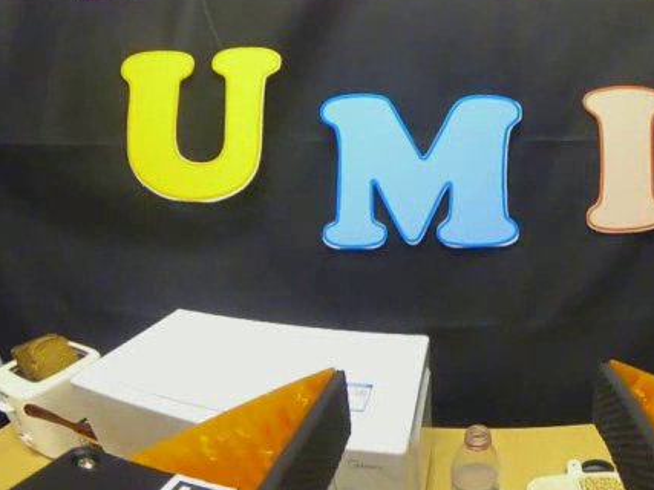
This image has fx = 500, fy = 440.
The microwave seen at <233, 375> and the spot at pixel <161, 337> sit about 6.1 inches from each other.
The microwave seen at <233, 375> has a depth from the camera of 22.8 inches.
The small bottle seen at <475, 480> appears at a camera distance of 19.5 inches.
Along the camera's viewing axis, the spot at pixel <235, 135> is 33.2 inches out.
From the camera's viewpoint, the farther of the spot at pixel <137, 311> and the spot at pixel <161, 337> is the spot at pixel <137, 311>.
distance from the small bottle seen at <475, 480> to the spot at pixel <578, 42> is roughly 31.3 inches
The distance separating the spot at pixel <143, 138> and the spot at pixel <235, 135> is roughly 7.6 inches.
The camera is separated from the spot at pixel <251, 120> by 32.8 inches.
